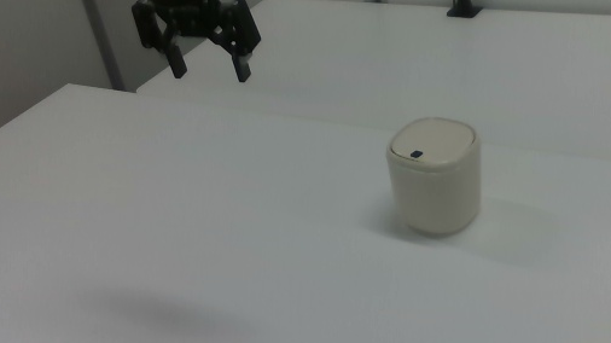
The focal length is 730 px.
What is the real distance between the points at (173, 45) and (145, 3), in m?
0.062
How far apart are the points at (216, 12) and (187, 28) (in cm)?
4.8
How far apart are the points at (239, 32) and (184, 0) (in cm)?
7.0
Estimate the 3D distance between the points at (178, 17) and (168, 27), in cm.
2.0
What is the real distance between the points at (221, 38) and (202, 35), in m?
0.027
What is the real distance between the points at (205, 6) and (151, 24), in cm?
9.6
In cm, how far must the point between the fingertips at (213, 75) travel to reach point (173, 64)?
5.0
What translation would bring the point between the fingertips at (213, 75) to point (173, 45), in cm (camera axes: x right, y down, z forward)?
-4.8, -3.6, -0.8
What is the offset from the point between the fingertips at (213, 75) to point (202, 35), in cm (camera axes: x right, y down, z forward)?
-0.2, -4.0, -5.3
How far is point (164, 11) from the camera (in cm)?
85.6
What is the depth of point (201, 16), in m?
0.842
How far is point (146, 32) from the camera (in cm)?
88.5
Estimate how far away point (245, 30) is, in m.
0.840
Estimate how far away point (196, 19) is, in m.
0.839
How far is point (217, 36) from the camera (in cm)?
84.8
